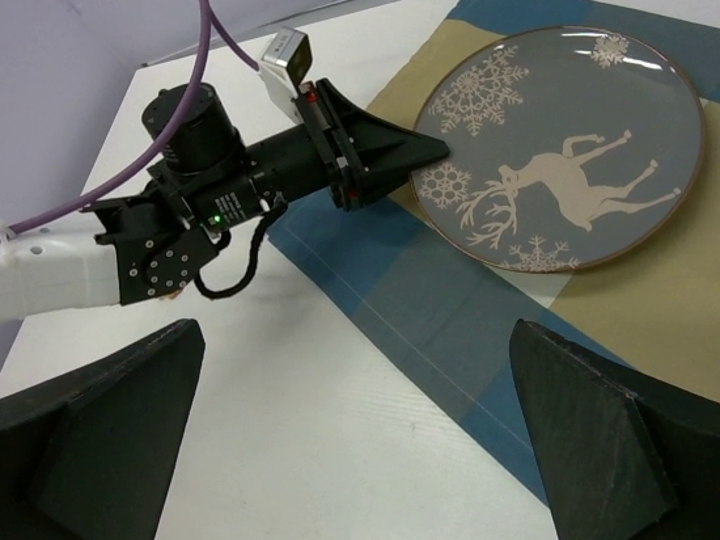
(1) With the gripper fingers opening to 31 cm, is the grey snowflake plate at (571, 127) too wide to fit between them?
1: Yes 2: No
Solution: 2
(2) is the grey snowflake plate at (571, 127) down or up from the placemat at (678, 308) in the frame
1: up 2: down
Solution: 1
